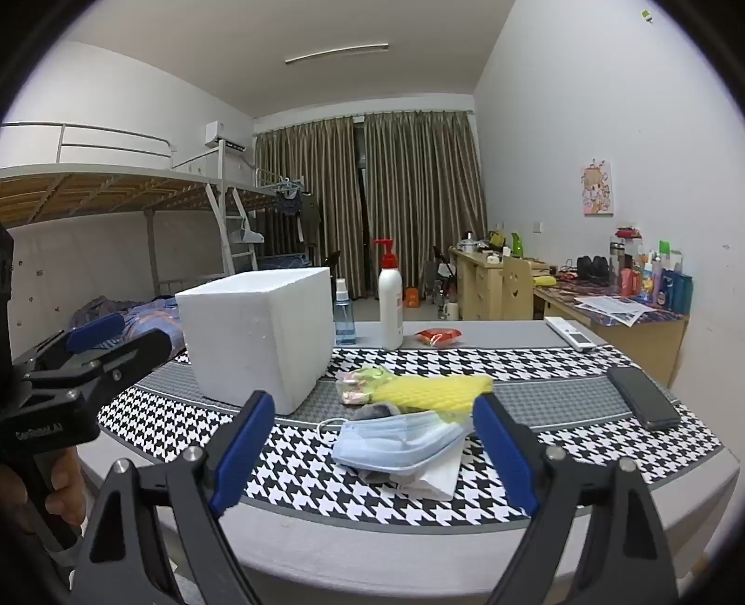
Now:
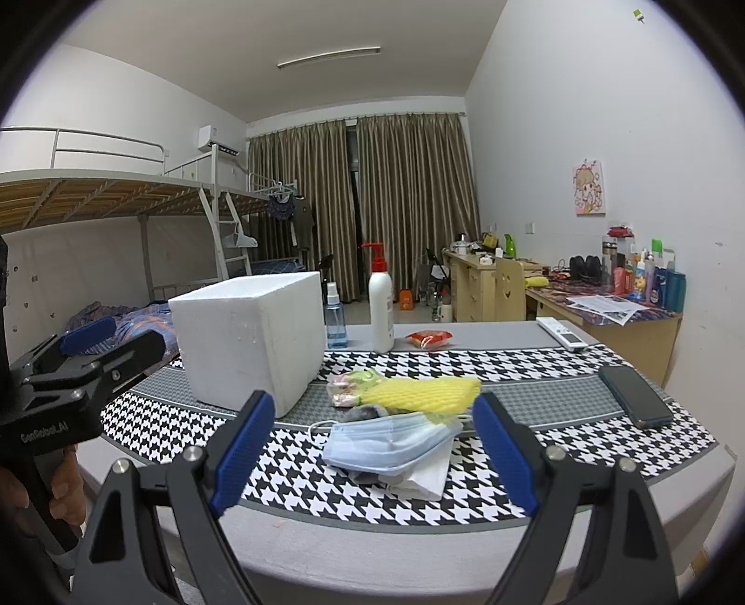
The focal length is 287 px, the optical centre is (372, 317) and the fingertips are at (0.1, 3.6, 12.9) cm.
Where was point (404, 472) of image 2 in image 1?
[417, 472]
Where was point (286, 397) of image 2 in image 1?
[294, 393]
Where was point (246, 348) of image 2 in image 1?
[255, 343]
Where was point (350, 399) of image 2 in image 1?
[360, 396]
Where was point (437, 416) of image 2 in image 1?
[450, 415]
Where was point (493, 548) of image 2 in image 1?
[503, 549]
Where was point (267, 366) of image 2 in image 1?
[276, 362]
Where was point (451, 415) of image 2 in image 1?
[463, 414]
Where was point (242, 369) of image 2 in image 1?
[250, 364]
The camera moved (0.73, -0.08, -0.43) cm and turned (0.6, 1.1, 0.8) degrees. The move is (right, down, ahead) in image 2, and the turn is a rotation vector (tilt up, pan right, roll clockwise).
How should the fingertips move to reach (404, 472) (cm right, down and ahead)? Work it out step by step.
Match in image 1: (417, 472)
Lens distortion: too large to triangulate
Depth by eye ≈ 20.9 cm
Right of the camera ≈ 2.6 cm
Down from the camera ≈ 12.8 cm
Offset = (right, down, depth) − fingertips = (2.6, 12.8, 20.9) − (0.1, 3.6, 12.9) = (2.5, 9.2, 8.0) cm
Would the fingertips close on that exact spot? no
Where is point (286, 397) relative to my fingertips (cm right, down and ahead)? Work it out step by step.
Match in image 1: (294, 393)
Lens distortion: small
Corrected for the turn = (294, 393) rotated by (-0.6, -1.1, -0.8) degrees = (289, 398)
Parallax in x = 289 − 286 = 3 px, too small to triangulate
Depth by eye ≈ 33.6 cm
Right of the camera ≈ -10.8 cm
Down from the camera ≈ 10.0 cm
Offset = (right, down, depth) − fingertips = (-10.8, 10.0, 33.6) − (0.1, 3.6, 12.9) = (-10.9, 6.4, 20.7) cm
Would the fingertips close on that exact spot? no
